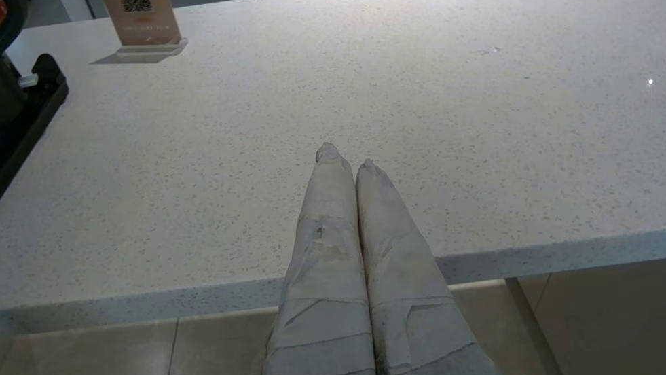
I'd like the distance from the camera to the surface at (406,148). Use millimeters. 417 millimeters
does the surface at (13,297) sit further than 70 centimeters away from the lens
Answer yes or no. No
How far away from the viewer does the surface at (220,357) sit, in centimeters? 121.2 centimeters
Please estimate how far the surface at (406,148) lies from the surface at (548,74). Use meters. 0.191 meters
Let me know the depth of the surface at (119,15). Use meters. 0.605 meters
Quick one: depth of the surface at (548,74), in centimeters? 47.7 centimeters
